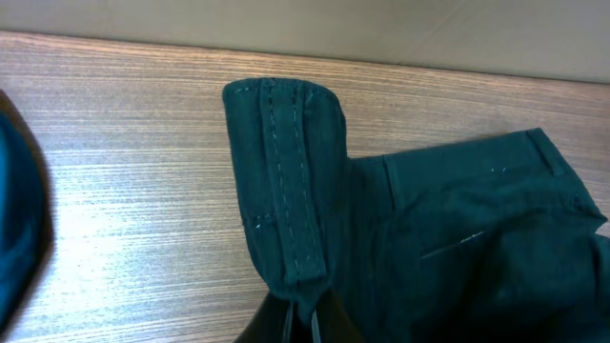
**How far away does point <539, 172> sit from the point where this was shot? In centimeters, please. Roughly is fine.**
31 centimeters

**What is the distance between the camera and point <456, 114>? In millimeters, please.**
330 millimeters

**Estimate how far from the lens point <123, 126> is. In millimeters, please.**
267 millimeters

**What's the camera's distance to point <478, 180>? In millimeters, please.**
302 millimeters

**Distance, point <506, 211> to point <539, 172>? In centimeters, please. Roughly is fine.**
6 centimeters

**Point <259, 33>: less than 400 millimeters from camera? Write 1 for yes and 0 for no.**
1

